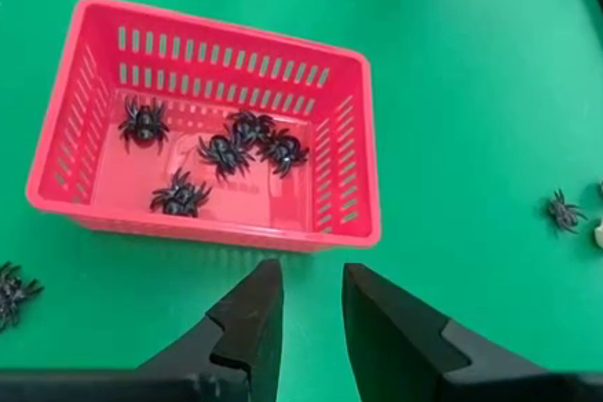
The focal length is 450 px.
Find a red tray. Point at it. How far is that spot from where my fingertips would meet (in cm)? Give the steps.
Where the fingertips would meet: at (317, 280), depth ≈ 10.9 cm
Red tray: at (75, 147), depth ≈ 21.2 cm
Ahead = object depth − fingertip depth = 21.2 − 10.9 = 10.3 cm
Right of the fingertips ≈ -10.6 cm
Down from the fingertips ≈ -4.5 cm
Distance = √(ahead² + right² + down²) = √(10.3² + (-10.6)² + (-4.5)²) = 15.4 cm
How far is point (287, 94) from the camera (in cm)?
26.9
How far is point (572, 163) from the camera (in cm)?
34.5
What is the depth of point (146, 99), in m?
0.264
